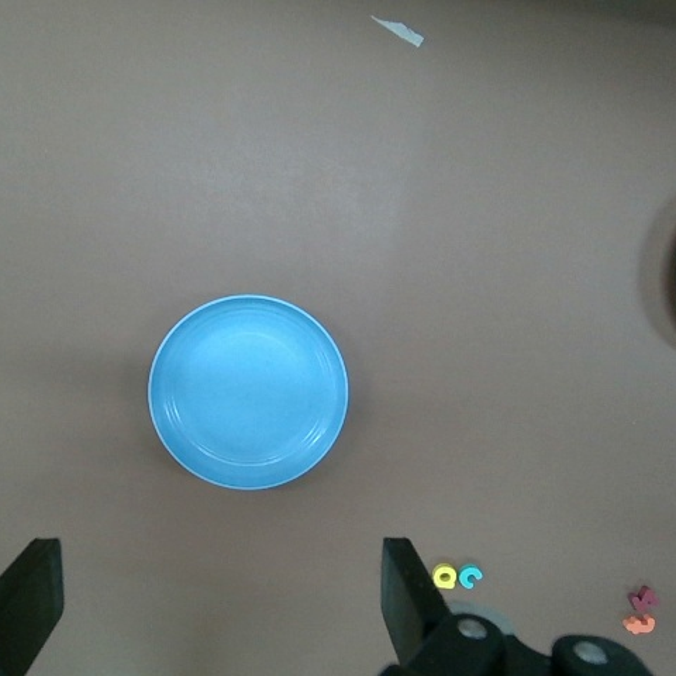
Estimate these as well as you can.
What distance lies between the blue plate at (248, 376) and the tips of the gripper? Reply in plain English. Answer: My estimate: 395mm.
